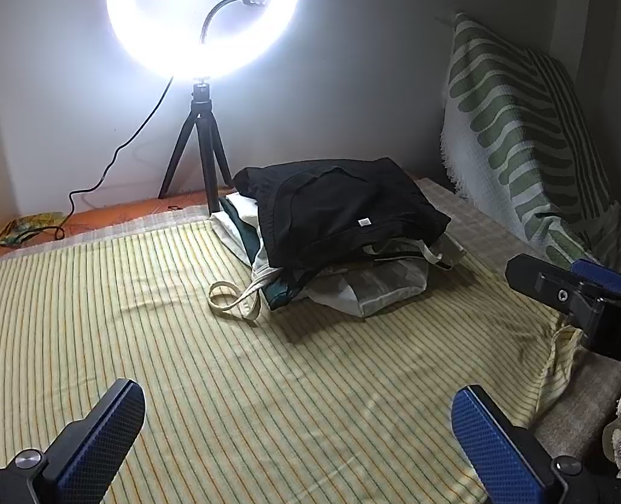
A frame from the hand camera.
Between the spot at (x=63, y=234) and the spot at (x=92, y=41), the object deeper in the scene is the spot at (x=63, y=234).
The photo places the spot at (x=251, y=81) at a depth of 0.565 meters.
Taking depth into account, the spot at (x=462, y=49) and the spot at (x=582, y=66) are 0.591 meters apart.
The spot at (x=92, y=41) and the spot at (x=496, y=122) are 0.741 meters apart.
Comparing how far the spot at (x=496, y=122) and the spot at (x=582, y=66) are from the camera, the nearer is the spot at (x=496, y=122).
